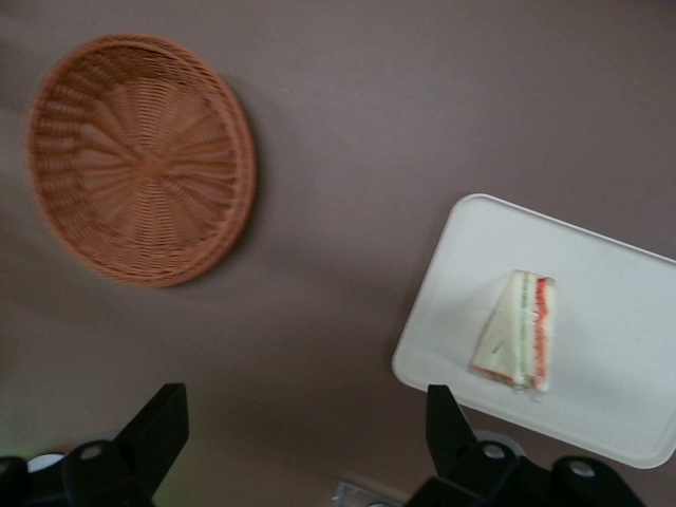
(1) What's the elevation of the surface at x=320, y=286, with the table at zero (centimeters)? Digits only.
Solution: 0.0
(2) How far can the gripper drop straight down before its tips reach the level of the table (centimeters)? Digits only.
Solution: 36.9
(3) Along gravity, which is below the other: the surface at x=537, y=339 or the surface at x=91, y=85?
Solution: surface at x=91, y=85
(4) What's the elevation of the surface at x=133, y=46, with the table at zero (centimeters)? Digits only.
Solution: 5.6
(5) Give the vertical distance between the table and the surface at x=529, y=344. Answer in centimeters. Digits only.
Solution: 9.1
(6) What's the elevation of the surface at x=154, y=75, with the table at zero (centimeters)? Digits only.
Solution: 1.9
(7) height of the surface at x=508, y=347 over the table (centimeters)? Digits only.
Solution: 6.7
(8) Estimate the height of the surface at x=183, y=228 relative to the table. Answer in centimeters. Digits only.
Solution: 1.5
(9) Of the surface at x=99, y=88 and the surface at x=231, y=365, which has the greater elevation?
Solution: surface at x=99, y=88
